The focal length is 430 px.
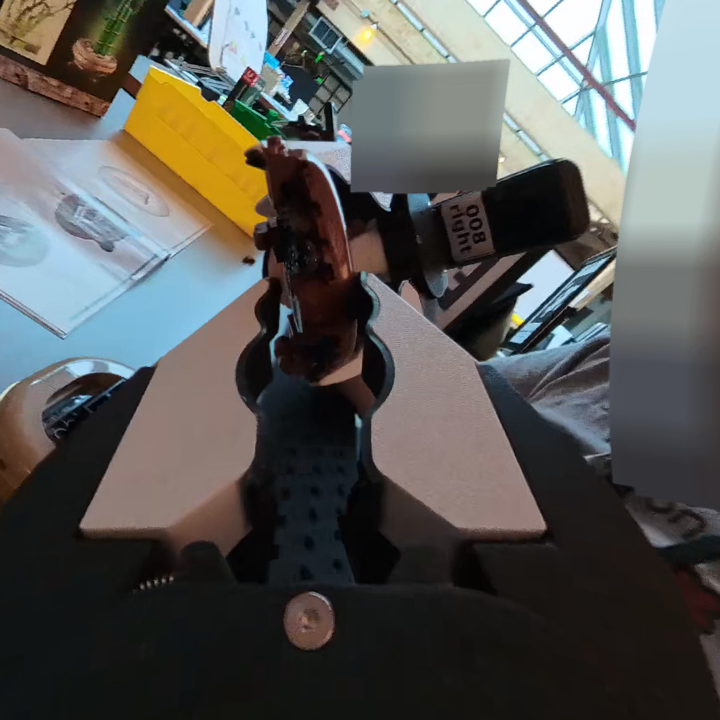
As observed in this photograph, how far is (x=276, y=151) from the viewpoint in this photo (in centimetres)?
12.7

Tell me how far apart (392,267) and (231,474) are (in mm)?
197

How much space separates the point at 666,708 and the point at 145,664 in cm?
5.6

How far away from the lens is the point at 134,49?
20.79 inches

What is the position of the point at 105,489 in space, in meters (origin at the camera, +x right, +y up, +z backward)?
(-0.041, -0.020, -0.068)

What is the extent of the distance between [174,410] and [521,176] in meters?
0.228

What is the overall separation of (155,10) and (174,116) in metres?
0.130

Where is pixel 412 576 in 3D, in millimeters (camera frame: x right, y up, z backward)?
(6, -28, -61)

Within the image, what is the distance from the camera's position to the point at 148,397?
0.277 ft

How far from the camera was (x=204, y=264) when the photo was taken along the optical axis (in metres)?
0.484

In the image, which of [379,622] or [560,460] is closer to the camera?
[379,622]

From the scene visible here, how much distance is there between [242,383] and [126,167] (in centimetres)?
56.7

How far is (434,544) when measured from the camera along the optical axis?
68 mm

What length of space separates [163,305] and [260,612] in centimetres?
36.2

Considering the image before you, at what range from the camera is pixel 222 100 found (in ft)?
4.014

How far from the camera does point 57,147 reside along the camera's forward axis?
16.35 inches

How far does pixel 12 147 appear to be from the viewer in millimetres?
338

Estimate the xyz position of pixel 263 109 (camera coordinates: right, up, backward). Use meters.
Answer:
(-0.448, 1.164, -1.854)

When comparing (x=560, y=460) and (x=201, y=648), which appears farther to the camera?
(x=560, y=460)

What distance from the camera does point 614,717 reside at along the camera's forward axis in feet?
0.162
